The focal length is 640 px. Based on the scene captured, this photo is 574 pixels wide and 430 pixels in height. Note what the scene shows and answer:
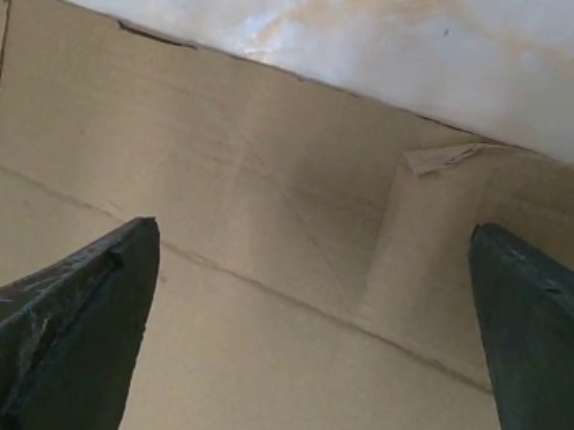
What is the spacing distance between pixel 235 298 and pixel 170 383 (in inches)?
1.57

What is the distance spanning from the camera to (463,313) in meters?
0.160

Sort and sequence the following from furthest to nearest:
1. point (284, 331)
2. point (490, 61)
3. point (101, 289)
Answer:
point (284, 331), point (490, 61), point (101, 289)

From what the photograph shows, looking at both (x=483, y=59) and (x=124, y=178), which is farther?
(x=124, y=178)

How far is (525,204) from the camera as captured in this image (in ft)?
0.484

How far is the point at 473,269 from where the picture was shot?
14.6 centimetres

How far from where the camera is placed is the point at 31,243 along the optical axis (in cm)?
22.1

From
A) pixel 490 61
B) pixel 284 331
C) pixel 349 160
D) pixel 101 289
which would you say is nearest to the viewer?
pixel 101 289

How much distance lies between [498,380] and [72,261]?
3.34 inches

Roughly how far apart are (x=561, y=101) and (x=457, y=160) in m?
0.027

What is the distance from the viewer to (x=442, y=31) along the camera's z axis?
0.147m

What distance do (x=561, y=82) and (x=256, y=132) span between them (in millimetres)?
79

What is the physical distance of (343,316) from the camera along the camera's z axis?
0.575 ft

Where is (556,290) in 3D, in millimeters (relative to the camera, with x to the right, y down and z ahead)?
(43, 12, 101)

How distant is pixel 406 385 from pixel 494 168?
6.3cm

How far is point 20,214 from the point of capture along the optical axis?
22.1 centimetres

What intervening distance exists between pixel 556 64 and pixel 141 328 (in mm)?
109

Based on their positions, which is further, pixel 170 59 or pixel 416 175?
pixel 170 59

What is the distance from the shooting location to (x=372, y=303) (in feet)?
0.559

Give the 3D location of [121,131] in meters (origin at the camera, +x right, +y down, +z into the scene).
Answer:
(-0.050, -0.026, 0.194)

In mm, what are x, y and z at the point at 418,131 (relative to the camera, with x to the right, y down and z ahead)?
(32, -21, 155)

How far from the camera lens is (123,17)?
18.5 cm

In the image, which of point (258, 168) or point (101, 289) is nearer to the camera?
point (101, 289)
